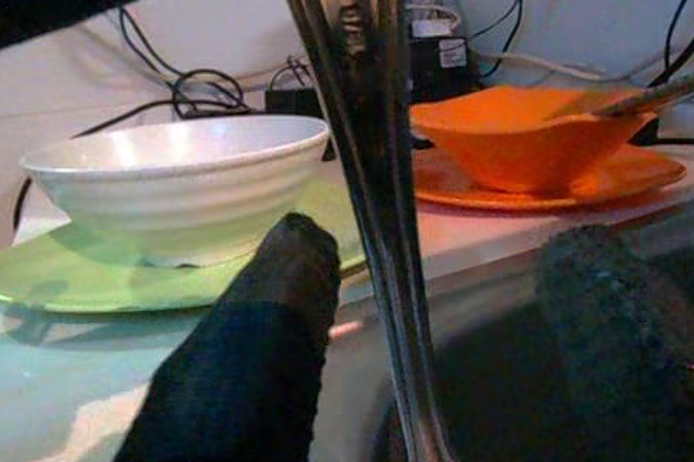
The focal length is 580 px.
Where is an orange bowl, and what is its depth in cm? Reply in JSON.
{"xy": [501, 143], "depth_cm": 36.5}
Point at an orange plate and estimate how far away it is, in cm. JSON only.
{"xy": [635, 170], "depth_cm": 40.0}
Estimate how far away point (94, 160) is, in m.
0.35
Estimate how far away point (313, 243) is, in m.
0.10
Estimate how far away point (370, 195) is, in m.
0.09
